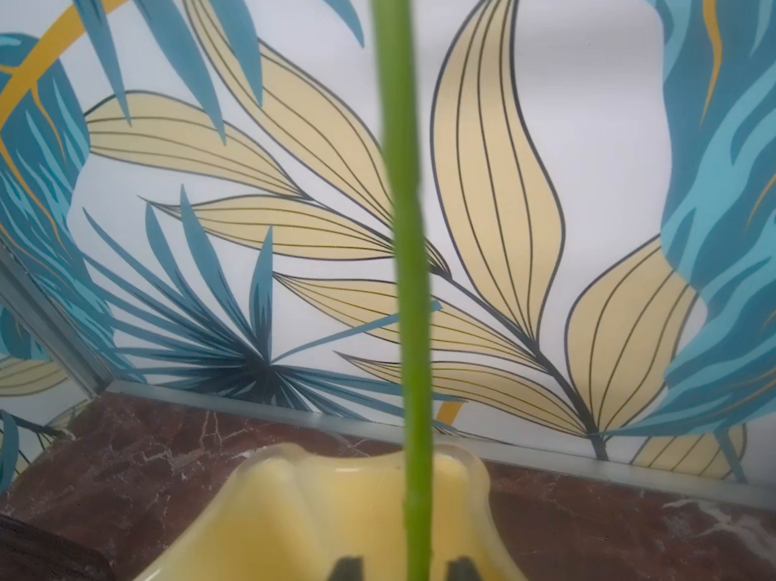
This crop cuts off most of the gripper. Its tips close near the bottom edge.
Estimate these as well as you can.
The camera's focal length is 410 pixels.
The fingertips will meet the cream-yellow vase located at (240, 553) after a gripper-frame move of 6 centimetres left, 4 centimetres down and 4 centimetres forward.
